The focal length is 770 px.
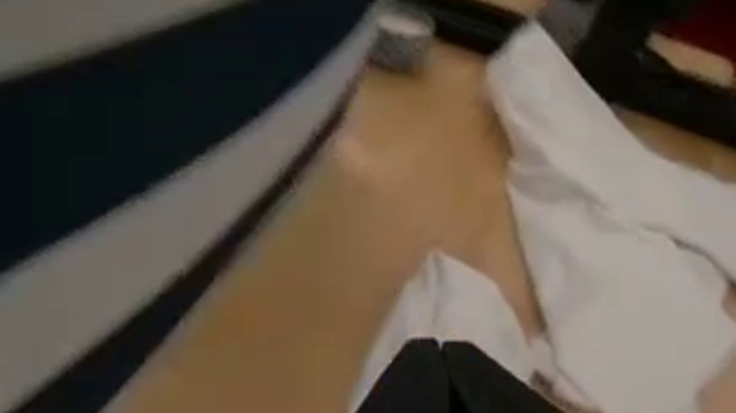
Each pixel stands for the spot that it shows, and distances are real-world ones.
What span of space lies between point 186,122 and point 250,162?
79mm

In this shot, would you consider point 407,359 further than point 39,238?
No

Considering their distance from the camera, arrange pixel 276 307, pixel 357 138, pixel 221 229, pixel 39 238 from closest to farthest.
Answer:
1. pixel 39 238
2. pixel 221 229
3. pixel 276 307
4. pixel 357 138

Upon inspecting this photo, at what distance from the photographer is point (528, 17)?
2.425 feet

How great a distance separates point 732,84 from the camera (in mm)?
729

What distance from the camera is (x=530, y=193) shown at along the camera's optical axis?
541mm

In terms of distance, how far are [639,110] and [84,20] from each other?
580 mm

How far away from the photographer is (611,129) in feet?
1.85

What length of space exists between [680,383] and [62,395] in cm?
32.4

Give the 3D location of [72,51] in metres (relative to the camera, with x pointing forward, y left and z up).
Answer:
(0.172, 0.065, 0.034)

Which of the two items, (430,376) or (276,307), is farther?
(276,307)

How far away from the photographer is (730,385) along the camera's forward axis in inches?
17.17

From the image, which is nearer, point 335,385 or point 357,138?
point 335,385

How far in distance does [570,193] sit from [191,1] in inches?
15.15

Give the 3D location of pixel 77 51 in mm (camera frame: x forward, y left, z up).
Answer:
(174, 65, 34)

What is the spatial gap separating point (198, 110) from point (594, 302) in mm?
305

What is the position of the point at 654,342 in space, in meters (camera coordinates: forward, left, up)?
(0.444, -0.168, -0.080)

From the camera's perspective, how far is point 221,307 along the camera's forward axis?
1.369ft

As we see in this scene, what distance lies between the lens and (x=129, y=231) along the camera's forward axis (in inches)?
9.80

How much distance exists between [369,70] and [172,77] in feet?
1.44

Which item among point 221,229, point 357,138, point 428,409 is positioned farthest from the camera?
point 357,138

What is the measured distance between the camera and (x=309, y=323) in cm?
41.9

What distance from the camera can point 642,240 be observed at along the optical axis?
50.4 cm
